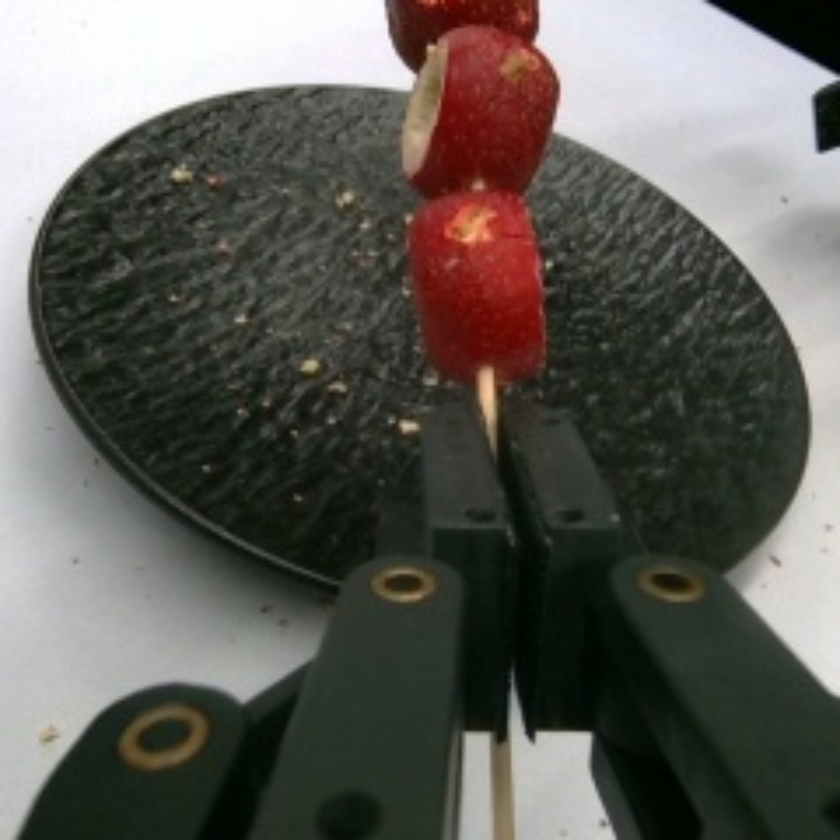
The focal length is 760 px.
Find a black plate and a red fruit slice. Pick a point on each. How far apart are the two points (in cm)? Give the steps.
Black plate: pixel (215, 278), depth ≈ 20.4 cm
Red fruit slice: pixel (484, 96), depth ≈ 11.1 cm
Gap across the image ≈ 6.4 cm
Depth gap = 20.4 - 11.1 = 9.3 cm
Straight-line distance = √(gap across the image² + depth gap²) = √(6.4² + 9.3²) = 11.3 cm
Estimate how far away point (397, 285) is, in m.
0.223
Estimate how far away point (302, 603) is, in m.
0.160
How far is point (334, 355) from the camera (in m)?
0.197
